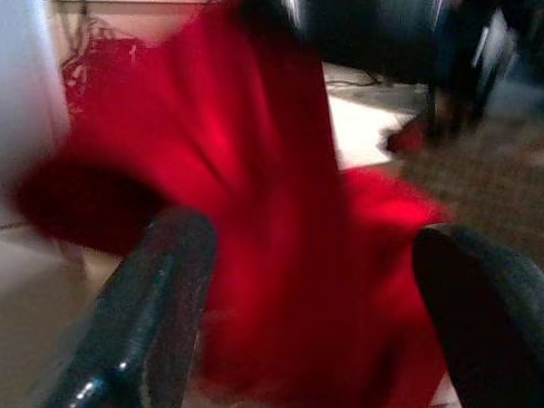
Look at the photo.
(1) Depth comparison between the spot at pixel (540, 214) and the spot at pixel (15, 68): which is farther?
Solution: the spot at pixel (540, 214)
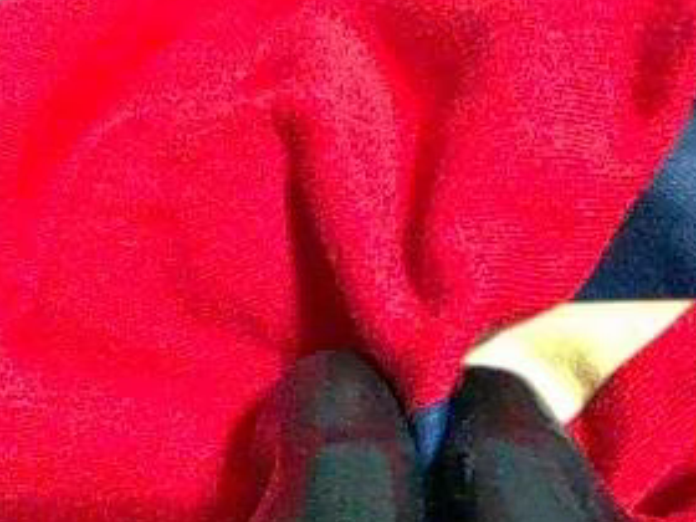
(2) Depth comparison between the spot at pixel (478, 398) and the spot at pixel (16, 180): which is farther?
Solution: the spot at pixel (16, 180)
